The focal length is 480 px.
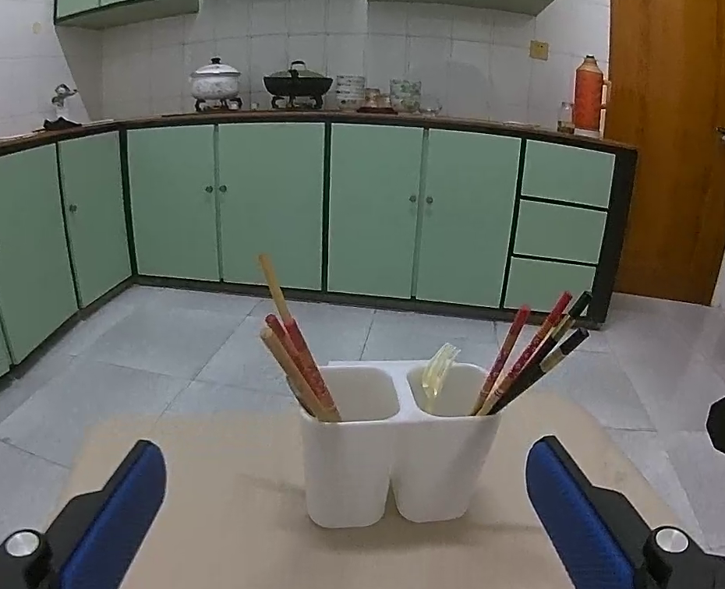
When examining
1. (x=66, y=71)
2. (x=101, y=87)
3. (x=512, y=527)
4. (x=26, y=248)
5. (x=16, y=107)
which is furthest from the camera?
(x=101, y=87)

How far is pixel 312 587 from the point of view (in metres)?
0.30

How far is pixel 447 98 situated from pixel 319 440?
2.08 m

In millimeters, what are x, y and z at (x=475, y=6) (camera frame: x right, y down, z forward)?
(526, -1315, 1858)

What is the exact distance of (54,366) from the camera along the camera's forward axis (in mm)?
1397

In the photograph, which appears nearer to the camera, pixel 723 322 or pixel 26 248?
pixel 26 248

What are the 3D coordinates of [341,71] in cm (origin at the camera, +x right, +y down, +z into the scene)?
(-9.1, -106.1, 209.9)

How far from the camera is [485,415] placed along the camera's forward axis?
32.2 cm

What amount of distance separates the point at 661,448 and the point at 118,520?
4.861 ft

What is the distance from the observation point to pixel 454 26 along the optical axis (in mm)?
1942

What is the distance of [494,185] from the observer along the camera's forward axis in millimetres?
1687

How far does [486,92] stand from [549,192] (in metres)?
0.68

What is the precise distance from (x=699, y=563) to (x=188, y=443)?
458 mm

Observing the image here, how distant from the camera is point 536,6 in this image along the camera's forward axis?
167.3cm

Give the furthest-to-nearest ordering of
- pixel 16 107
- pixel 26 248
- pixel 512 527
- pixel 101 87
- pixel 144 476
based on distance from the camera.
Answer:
1. pixel 101 87
2. pixel 16 107
3. pixel 26 248
4. pixel 512 527
5. pixel 144 476

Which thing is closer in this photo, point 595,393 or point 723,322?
point 595,393

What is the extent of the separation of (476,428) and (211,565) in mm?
226

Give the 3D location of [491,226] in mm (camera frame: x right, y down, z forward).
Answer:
(487, -258, 1750)

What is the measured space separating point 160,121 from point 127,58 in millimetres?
847

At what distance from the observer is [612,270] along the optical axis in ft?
5.65

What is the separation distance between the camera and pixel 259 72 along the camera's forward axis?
7.045 ft

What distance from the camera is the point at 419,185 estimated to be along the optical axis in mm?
1736

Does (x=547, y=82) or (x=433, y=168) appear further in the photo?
(x=547, y=82)
